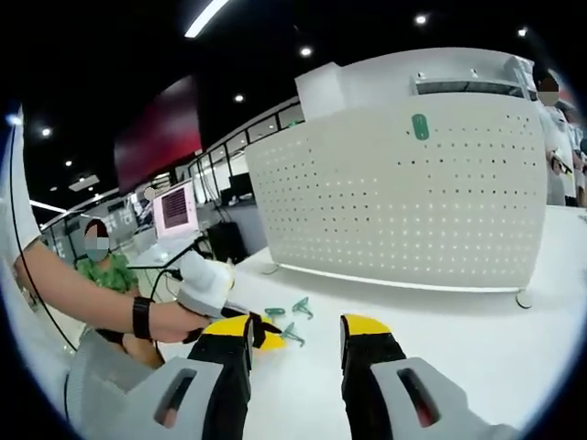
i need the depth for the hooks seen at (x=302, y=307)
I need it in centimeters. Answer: 37.9
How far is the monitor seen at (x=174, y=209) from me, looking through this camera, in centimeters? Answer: 75.9
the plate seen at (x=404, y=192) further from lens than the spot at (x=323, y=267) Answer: no
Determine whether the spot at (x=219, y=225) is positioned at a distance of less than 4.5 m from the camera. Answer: yes
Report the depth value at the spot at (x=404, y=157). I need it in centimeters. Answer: 27.9
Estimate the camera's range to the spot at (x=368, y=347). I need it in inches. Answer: 2.7
